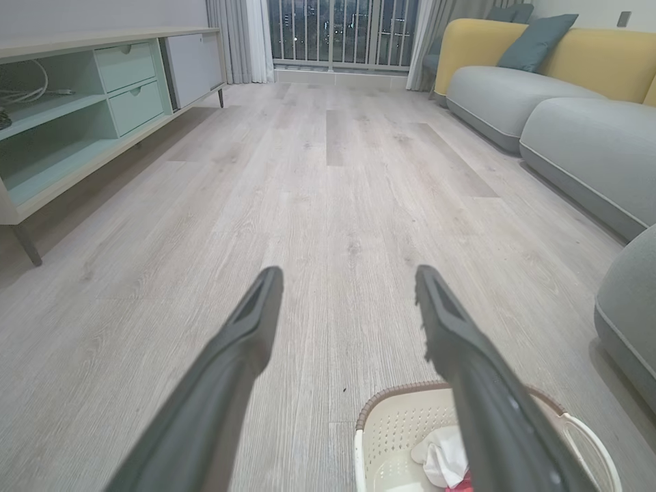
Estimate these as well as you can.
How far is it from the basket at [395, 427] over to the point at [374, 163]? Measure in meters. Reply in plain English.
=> Looks like 1.37 meters.
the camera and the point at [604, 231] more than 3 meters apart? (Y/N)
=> N
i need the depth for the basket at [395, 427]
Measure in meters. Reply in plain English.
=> It's 0.51 meters away.
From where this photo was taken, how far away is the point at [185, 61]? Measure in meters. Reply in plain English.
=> It's about 1.74 meters away.
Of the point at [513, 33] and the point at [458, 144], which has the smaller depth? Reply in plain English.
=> The point at [458, 144] is closest.
